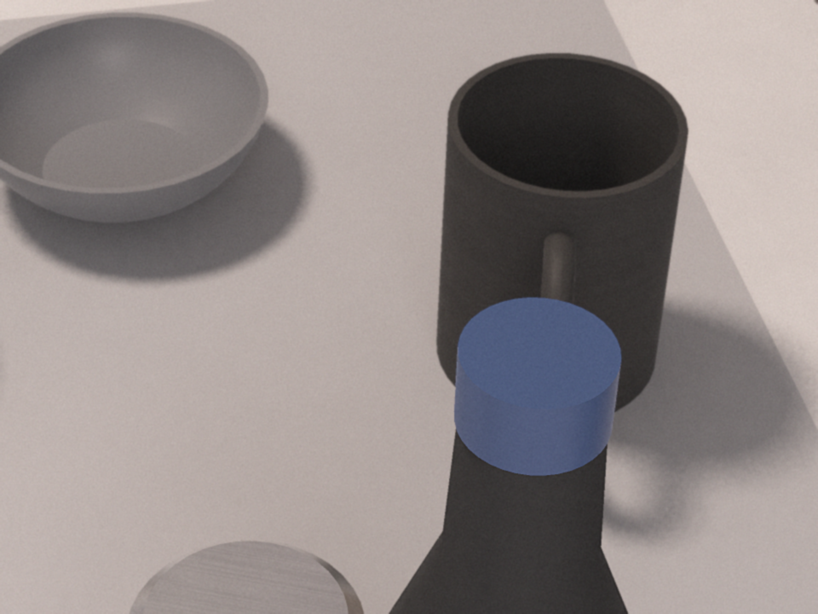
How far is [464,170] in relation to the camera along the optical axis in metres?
0.656

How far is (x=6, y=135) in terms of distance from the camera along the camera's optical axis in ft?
2.583

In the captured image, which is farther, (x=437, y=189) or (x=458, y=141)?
(x=437, y=189)

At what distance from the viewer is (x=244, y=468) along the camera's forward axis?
0.684 metres

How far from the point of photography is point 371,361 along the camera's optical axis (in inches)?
28.50

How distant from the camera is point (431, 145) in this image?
815 mm

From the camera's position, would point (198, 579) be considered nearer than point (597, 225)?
Yes

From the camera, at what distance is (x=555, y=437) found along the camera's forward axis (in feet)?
1.258

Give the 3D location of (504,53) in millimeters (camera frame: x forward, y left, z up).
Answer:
(862, -39, 103)

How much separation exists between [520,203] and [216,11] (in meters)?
0.275

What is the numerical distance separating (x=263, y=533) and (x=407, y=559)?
1.81 inches

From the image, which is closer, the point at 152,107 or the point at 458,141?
the point at 458,141

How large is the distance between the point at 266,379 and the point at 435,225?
10.2 centimetres

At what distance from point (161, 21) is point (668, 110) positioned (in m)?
0.226

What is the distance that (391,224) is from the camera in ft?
2.554

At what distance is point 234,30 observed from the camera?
2.850 ft

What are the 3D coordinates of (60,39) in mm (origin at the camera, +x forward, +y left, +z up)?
(808, 132, 102)

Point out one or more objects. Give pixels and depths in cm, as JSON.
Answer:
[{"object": "mug", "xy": [559, 232], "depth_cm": 64.8}]
